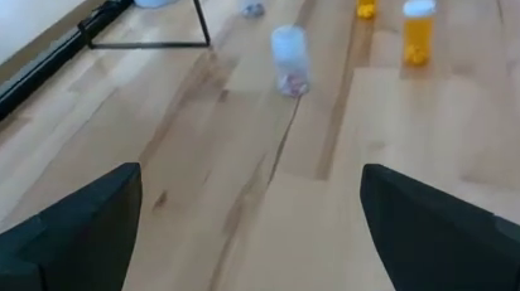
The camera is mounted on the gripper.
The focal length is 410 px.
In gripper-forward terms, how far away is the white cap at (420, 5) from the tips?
It's 28.0 cm.
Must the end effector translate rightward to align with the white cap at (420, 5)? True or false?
True
